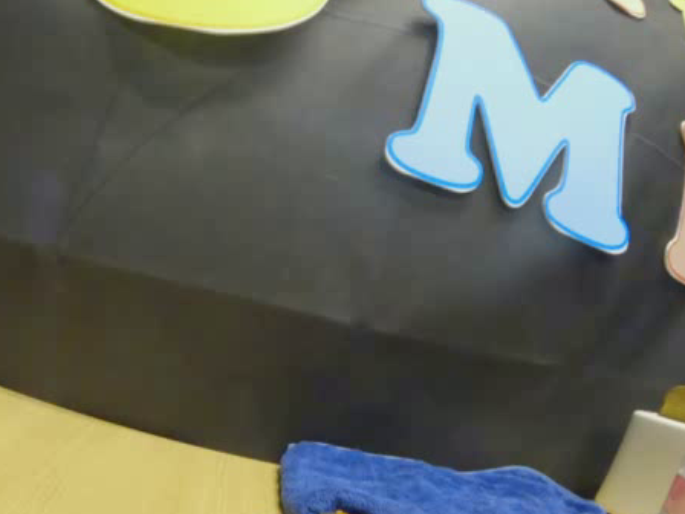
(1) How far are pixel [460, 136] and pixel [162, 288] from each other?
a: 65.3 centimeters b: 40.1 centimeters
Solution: b
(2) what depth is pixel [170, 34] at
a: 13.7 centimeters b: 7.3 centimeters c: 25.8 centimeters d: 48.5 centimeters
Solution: d
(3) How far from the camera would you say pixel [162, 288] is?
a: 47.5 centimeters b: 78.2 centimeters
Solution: a
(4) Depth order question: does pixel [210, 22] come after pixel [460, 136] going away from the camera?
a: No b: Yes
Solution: a
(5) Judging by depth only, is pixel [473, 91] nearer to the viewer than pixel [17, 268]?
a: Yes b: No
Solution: b
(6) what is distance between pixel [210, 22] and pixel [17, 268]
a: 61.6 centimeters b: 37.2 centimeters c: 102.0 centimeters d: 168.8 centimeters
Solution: b
